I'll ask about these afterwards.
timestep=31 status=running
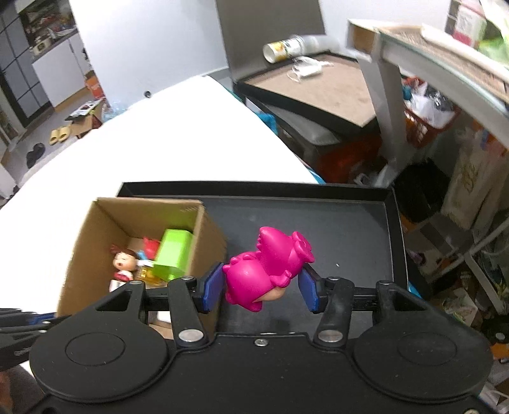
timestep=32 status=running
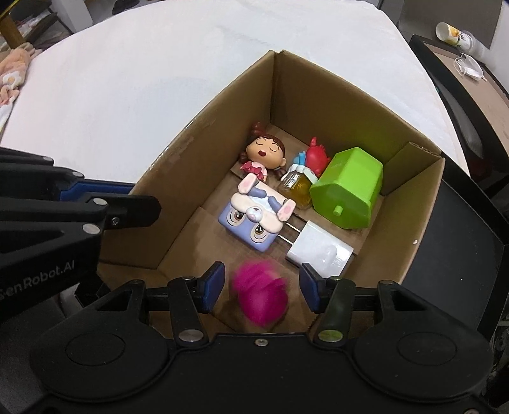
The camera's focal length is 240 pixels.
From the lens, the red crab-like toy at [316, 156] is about 19.2 cm away.
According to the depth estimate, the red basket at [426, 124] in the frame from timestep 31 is 33.7 cm from the camera.
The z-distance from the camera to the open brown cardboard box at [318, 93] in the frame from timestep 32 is 16.5 cm.
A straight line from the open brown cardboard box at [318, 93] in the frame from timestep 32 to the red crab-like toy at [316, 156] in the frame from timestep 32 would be 5.3 cm long.
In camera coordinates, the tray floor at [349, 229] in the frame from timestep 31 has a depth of 29.0 cm.
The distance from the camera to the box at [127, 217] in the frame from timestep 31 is 25.7 cm.
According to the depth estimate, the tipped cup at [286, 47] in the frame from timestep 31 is 59.3 cm from the camera.
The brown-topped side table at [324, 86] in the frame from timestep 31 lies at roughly 54.5 cm from the camera.
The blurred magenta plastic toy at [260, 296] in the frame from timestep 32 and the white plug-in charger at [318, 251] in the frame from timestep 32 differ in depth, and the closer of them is the blurred magenta plastic toy.
